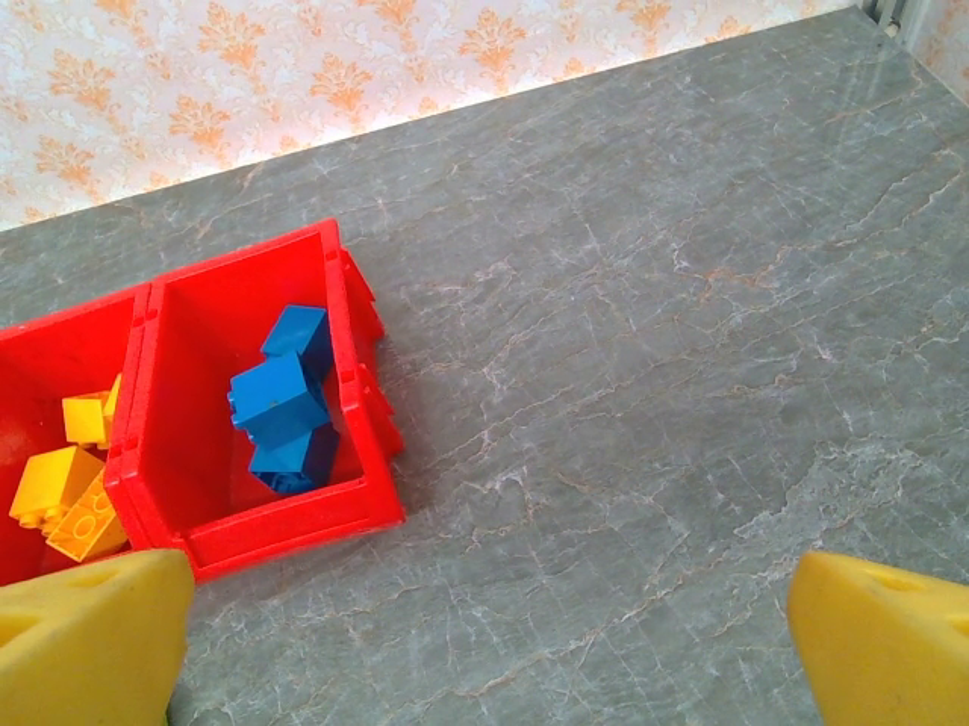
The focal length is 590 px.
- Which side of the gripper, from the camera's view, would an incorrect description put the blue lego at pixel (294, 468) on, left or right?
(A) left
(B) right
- B
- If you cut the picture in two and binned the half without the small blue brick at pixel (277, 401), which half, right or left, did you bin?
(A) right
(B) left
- A
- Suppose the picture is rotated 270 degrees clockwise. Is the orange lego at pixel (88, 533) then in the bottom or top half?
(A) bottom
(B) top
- A
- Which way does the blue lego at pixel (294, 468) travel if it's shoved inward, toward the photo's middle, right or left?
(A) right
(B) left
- A
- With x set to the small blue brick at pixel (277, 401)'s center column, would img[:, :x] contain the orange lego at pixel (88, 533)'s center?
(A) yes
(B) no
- A
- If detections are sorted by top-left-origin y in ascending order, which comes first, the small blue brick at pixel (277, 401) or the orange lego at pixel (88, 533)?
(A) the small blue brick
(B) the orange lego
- A
